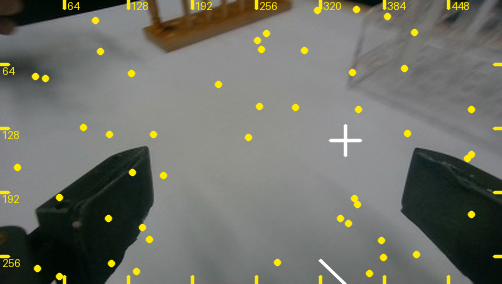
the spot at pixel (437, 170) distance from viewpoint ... 74 mm
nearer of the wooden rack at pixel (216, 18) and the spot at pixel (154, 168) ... The spot at pixel (154, 168)
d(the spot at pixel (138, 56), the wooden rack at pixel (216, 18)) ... 125 mm
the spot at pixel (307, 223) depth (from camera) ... 158 mm
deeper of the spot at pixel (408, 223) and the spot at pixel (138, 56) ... The spot at pixel (138, 56)
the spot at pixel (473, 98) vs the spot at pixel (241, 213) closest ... The spot at pixel (241, 213)
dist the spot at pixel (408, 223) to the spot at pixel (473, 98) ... 133 mm
